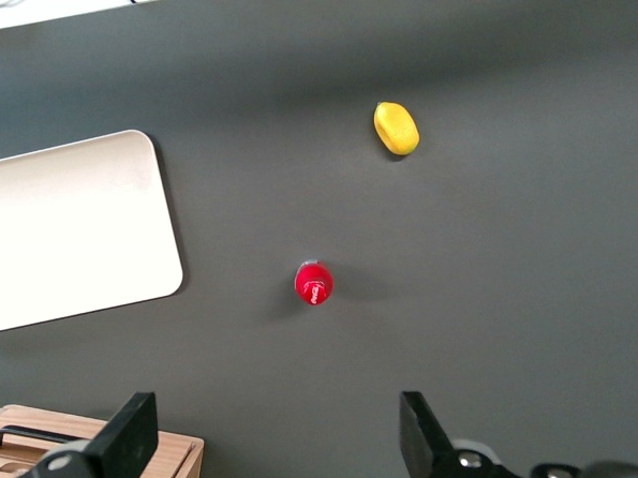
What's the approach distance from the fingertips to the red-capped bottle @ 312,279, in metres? That'd be 0.341 metres.
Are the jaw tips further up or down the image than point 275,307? The jaw tips are further down in the image.
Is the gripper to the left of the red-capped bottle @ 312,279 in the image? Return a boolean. true
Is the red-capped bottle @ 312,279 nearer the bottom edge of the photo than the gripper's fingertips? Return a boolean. False.
